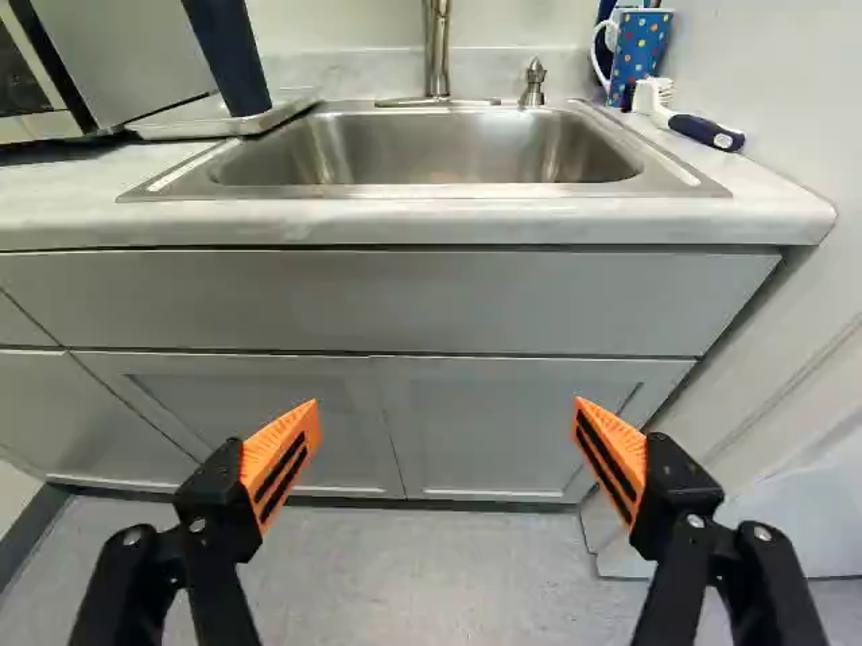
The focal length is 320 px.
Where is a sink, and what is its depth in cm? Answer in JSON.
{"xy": [445, 190], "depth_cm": 32.4}
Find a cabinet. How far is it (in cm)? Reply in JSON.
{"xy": [362, 303], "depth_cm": 37.9}
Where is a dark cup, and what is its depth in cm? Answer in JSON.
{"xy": [226, 54], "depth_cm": 46.9}
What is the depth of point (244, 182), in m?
0.428
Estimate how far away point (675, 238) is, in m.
0.307
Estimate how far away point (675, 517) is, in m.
0.106
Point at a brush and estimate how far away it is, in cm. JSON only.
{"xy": [702, 131], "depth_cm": 42.5}
